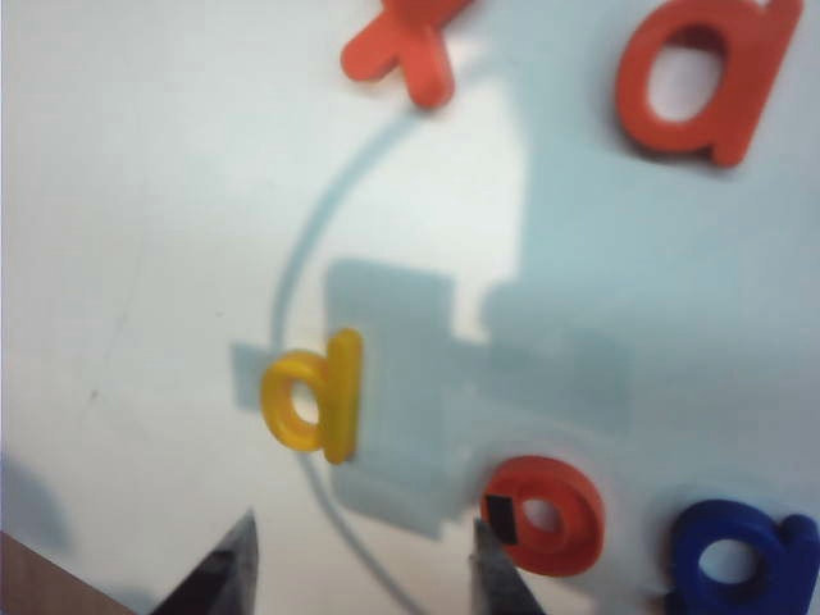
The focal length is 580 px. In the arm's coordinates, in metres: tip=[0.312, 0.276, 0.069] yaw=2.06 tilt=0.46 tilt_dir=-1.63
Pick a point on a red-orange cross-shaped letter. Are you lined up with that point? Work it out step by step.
Red-orange cross-shaped letter: pixel (402, 37)
Spot straight below the gripper: (439, 435)
Offset right in the image ≈ -0.005 m
Offset up in the image ≈ 0.078 m
Image right, in the arm's axes = (cos(yaw), sin(yaw)) = (cos(2.06), sin(2.06)) = (-0.470, 0.883)
Image up, in the arm's axes = (-sin(yaw), cos(yaw)) = (-0.883, -0.470)
Move = offset right · image right + offset up · image up = -0.005 · (-0.470, 0.883) + 0.078 · (-0.883, -0.470) = (-0.067, -0.041) m
Target = tip + move = (0.312, 0.276) + (-0.067, -0.041) = (0.245, 0.235) m
Length of the move = √((-0.067)² + (-0.041)²) = 0.079 m
Lined up (within 0.02 m)? 0.079 ≥ 0.02, so no
